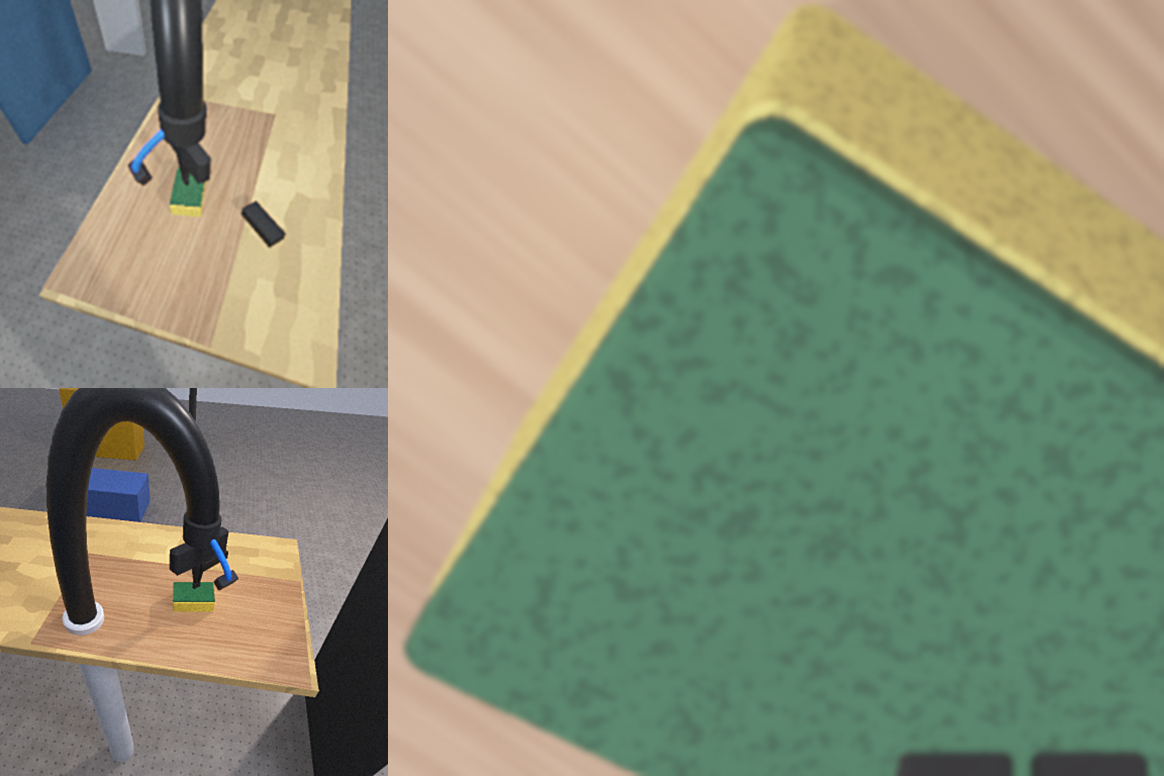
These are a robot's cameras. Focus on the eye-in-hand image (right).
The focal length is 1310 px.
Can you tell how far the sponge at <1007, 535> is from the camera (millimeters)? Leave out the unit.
111
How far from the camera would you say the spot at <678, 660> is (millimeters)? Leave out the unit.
122
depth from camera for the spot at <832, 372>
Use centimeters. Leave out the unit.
10
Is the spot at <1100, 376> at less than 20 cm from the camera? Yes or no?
Yes.
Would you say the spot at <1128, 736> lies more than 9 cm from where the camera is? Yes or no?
Yes.
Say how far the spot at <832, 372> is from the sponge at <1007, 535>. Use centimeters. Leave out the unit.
2
